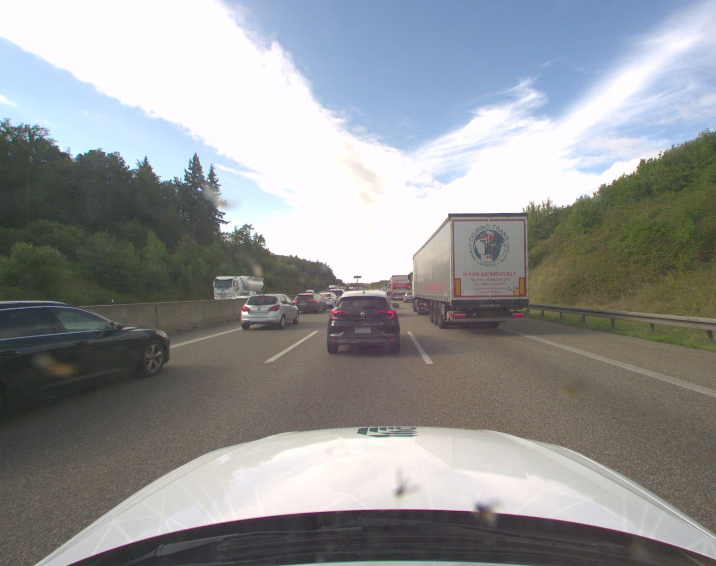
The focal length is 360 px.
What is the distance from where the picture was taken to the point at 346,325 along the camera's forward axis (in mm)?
8615

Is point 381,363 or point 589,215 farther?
point 589,215

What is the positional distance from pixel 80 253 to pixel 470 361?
48.2 meters

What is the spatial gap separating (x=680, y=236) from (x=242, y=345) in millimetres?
20107

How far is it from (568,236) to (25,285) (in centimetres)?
5289

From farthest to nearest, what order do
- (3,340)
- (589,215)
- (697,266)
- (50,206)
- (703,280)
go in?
(50,206), (589,215), (697,266), (703,280), (3,340)

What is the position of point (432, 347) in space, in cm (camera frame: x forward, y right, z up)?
(955, 203, -171)

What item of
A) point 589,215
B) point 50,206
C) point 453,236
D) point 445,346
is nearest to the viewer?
point 445,346

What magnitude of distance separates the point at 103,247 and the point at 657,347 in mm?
53541

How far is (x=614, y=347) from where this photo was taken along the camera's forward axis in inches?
345

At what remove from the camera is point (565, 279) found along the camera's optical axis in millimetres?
24987

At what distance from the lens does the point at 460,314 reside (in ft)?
38.3

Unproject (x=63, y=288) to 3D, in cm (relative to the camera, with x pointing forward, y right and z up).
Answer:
(3771, -2865, -61)

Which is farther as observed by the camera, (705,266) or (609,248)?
(609,248)

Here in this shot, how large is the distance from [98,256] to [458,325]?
4314 cm

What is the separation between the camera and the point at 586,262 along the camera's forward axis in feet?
77.1

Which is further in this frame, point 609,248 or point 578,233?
point 578,233

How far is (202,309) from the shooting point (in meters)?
17.3

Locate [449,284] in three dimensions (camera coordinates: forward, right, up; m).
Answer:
(11.72, 3.06, -0.07)

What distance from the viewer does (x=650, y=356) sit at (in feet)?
24.8

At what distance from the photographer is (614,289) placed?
18.7 m

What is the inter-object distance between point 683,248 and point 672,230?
11.7 feet

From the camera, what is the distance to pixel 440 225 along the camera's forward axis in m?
13.4
